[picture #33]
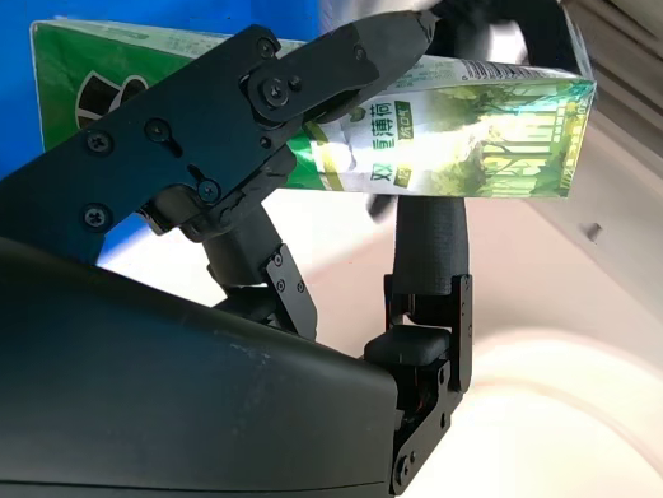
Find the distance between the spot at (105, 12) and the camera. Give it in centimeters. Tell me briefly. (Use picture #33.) Looks like 27.5 cm.
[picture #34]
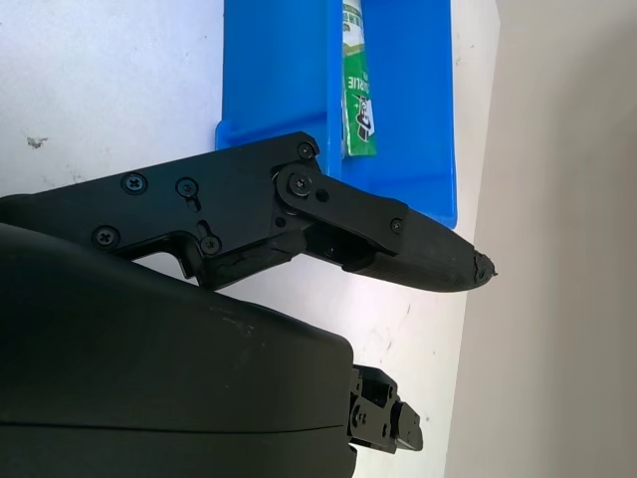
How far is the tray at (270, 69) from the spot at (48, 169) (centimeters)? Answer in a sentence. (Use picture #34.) That's roughly 10.2 cm.
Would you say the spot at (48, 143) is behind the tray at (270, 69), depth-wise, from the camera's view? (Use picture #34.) No.
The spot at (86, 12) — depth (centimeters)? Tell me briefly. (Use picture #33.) Close to 27.3 cm.
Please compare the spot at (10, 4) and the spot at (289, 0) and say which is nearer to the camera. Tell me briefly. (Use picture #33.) The spot at (10, 4), I think.
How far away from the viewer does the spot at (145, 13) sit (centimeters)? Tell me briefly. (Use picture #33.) 27.9 cm, roughly.
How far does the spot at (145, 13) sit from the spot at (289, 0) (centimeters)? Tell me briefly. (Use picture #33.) About 8.8 cm, straight-line.
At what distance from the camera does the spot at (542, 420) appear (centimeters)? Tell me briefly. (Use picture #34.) 51.1 cm or so.
